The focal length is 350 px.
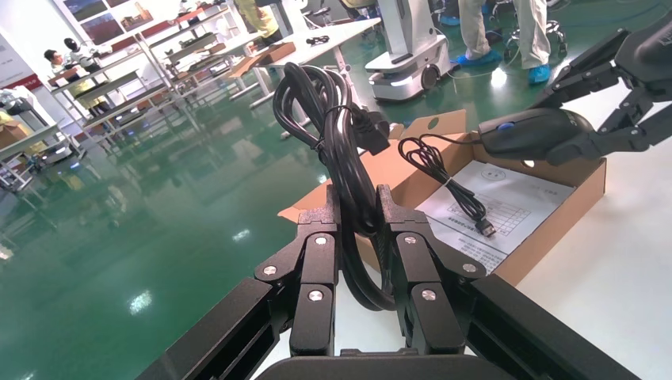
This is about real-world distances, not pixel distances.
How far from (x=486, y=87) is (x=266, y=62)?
144.2 cm

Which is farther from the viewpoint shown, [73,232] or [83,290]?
[73,232]

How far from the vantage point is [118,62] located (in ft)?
18.080

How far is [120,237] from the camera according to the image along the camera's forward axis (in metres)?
2.649

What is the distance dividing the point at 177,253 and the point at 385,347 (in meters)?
2.081

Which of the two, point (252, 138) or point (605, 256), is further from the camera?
point (252, 138)

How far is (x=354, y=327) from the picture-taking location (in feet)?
1.267

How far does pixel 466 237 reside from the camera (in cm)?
40.5

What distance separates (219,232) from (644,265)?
211.0 cm

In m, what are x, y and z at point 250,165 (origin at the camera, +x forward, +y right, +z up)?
(2.789, -0.693, 0.237)

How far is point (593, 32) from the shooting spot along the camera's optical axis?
7.628ft

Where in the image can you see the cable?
(328,119)

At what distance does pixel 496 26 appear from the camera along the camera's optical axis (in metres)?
3.074

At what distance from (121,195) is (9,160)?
2.936 metres

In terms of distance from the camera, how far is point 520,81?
2.190 meters

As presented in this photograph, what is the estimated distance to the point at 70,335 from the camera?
1.896m

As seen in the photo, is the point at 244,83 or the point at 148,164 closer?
the point at 148,164

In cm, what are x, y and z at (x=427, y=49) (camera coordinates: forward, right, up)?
(245.4, 65.0, 103.7)
